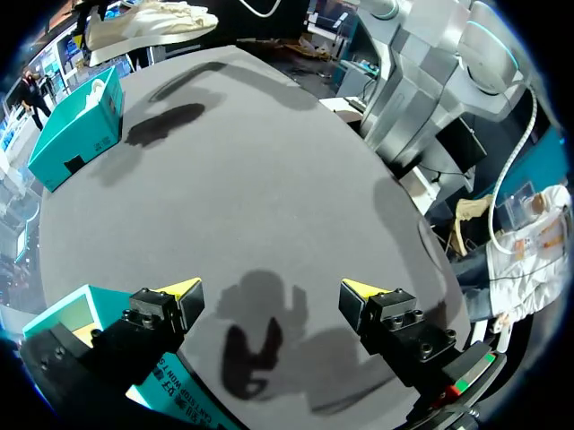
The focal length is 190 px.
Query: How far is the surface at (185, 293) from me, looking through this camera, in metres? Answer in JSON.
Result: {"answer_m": 0.076}
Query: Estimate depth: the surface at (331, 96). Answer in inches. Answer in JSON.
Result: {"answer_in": 78.4}
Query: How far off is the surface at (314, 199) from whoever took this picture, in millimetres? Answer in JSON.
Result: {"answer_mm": 362}
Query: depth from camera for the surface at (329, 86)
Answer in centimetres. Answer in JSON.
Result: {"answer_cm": 212.7}
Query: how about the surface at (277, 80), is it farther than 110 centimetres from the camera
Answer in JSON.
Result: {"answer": false}
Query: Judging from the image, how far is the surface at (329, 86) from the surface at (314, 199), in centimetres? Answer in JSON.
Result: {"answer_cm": 255.2}
